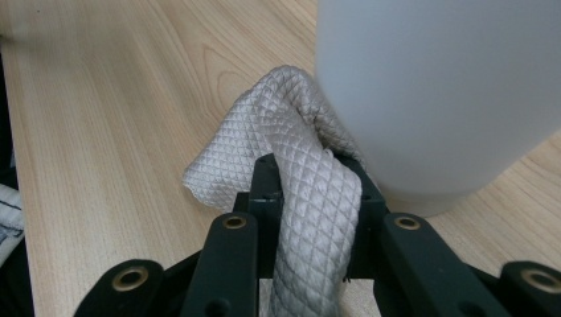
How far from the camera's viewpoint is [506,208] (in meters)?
0.13

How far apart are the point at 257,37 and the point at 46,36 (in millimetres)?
163

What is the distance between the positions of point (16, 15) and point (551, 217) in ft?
1.23

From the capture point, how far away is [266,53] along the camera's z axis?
0.19m

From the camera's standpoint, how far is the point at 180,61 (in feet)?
0.62

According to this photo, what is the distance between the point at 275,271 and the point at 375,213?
0.03m

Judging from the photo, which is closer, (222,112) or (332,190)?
(332,190)

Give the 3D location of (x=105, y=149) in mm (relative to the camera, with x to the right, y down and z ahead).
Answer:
(-98, -5, 160)

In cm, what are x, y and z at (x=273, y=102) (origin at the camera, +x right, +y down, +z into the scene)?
(-0.2, -1.8, 9.4)

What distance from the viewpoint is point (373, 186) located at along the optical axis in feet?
0.27

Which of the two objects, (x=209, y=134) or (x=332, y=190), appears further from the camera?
(x=209, y=134)

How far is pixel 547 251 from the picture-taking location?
0.383 ft

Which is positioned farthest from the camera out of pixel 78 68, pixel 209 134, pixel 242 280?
pixel 78 68

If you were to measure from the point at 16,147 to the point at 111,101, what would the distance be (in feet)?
0.19

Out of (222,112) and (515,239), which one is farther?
(222,112)

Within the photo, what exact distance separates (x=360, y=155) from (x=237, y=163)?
44 mm

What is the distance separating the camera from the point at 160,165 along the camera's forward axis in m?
0.15

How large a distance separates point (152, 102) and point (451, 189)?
164 mm

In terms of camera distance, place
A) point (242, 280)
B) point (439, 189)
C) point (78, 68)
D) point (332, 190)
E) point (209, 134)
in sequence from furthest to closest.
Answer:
point (78, 68) → point (209, 134) → point (439, 189) → point (332, 190) → point (242, 280)

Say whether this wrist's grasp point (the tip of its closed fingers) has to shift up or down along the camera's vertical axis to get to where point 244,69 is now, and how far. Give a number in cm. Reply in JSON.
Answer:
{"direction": "up", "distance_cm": 6.3}

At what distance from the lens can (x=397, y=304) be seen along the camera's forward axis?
62mm

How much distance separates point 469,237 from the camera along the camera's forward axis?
0.12m

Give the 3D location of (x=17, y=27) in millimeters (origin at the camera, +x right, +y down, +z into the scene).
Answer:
(-206, -103, 225)

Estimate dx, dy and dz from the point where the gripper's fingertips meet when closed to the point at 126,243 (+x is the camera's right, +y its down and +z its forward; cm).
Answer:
(-8.0, 3.3, 2.0)

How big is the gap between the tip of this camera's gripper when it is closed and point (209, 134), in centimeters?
7.0

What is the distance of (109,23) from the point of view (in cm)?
21.9

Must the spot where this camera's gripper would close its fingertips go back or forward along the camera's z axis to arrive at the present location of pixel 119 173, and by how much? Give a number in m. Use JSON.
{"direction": "forward", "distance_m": 0.039}
